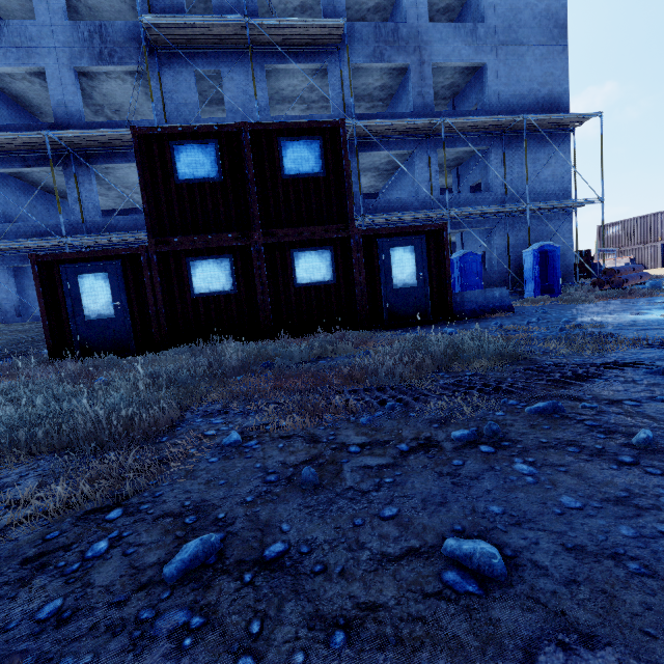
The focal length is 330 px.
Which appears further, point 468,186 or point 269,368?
point 468,186

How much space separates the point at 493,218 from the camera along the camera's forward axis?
56.7ft

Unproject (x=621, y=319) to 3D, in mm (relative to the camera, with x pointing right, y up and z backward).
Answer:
(5595, 250, -6406)

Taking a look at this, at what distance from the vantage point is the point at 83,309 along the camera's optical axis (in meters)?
7.66

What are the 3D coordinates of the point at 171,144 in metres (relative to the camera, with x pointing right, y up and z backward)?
(-3.68, 4.29, -7.61)

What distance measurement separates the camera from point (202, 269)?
7.94m

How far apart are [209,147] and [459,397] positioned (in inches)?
314

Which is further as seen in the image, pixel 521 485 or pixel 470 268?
pixel 470 268

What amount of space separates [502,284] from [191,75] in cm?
1794

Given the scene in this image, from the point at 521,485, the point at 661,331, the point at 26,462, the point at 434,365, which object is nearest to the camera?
the point at 521,485

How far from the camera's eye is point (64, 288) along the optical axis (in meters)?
7.55

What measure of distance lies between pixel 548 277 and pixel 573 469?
1675cm

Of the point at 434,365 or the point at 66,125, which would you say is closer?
the point at 434,365

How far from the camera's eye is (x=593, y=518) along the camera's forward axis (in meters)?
1.35

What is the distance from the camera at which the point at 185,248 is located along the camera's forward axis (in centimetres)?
783

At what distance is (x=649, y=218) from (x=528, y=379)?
36458 millimetres

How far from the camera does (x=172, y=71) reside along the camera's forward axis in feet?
47.8

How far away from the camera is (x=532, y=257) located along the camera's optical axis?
14656mm

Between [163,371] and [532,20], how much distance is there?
23.6 metres

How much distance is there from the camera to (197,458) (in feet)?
7.47

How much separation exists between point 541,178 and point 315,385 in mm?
19715

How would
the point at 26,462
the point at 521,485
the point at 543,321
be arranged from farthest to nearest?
the point at 543,321 → the point at 26,462 → the point at 521,485

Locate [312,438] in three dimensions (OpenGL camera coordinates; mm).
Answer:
(-139, -770, -2402)
